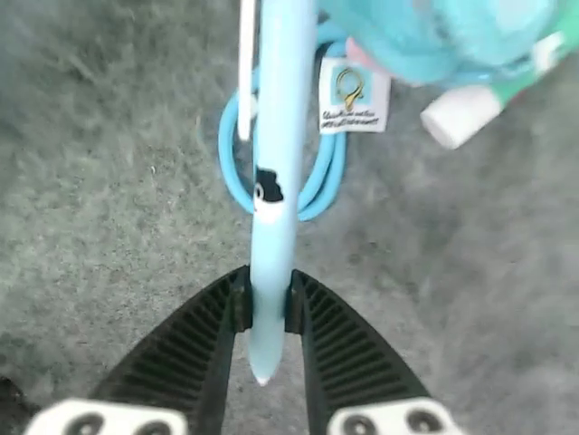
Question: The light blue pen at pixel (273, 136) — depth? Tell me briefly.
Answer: Close to 4 in.

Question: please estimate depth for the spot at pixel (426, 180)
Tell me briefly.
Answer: It's roughly 7 in from the lens.

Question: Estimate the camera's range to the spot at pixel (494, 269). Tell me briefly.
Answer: It's about 8 in away.

